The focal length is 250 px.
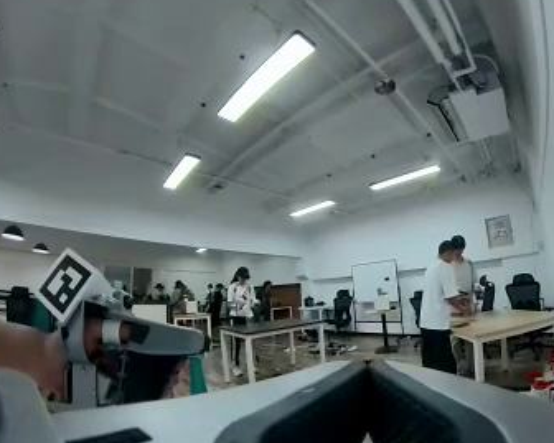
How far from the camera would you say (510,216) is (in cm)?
314.1

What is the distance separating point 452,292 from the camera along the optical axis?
1.761 metres

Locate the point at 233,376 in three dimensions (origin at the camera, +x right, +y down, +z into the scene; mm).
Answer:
(-773, 2253, 3482)

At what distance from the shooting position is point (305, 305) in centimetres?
641.3

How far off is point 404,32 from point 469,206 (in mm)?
3494

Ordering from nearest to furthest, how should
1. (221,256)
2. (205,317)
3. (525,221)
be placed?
1. (525,221)
2. (205,317)
3. (221,256)

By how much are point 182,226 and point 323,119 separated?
3.752 m

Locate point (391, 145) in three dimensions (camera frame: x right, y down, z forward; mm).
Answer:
(1877, -1346, 3858)

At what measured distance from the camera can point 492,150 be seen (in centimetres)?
295.1

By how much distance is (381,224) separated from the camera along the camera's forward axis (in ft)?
17.613

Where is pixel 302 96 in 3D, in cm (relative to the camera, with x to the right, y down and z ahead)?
(26.7, -170.4, 326.4)

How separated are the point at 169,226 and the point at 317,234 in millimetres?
3740

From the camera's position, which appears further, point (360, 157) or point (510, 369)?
point (360, 157)

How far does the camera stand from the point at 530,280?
225.6 cm

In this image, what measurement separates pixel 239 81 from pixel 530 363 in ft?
17.252

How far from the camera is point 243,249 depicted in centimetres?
612.0

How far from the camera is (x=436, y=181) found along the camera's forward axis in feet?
14.184

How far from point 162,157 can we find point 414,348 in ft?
19.777

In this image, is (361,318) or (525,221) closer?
(525,221)

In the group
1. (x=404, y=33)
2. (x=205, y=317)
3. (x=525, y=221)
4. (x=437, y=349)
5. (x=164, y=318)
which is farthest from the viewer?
(x=205, y=317)

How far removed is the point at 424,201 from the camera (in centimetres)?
460.5

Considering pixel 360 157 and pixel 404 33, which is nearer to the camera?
pixel 404 33

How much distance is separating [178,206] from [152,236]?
0.823 metres
